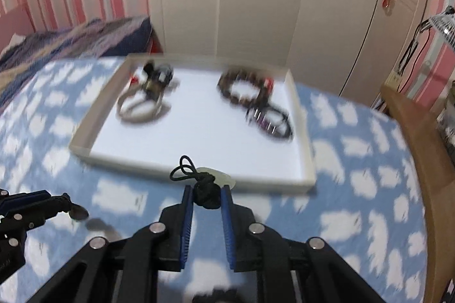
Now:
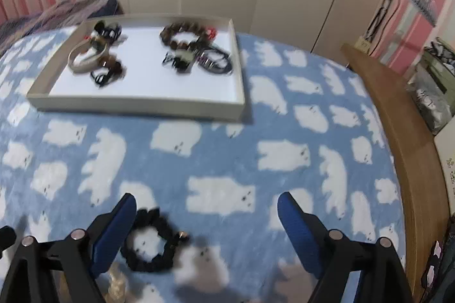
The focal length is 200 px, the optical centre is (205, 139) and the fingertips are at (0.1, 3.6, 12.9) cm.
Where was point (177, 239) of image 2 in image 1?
out of view
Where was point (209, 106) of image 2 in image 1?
[282, 186]
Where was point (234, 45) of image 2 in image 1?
[298, 105]
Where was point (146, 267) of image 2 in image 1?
out of view
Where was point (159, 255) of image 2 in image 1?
out of view
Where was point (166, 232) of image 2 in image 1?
out of view
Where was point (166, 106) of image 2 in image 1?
[239, 182]
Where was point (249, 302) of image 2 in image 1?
out of view
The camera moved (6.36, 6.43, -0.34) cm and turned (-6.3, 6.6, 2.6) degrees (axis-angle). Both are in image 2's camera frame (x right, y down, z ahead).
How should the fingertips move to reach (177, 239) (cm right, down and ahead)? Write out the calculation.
Same point in image 1: out of view, so can't triangulate
Depth ≈ 16.5 cm
Right of the camera ≈ -2.6 cm
Down from the camera ≈ 9.2 cm
Offset = (right, down, depth) − fingertips = (-2.6, 9.2, 16.5) − (0.1, 3.6, 12.9) = (-2.7, 5.6, 3.6) cm
If I closed now, would that point be between the fingertips? no
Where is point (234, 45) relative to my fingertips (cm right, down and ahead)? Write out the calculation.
Same point in image 1: (298, 105)
Lens distortion: too large to triangulate
Depth ≈ 29.9 cm
Right of the camera ≈ 4.7 cm
Down from the camera ≈ -15.4 cm
Offset = (right, down, depth) − fingertips = (4.7, -15.4, 29.9) − (0.1, 3.6, 12.9) = (4.6, -19.0, 17.0) cm
If I closed now, would that point be between the fingertips? no
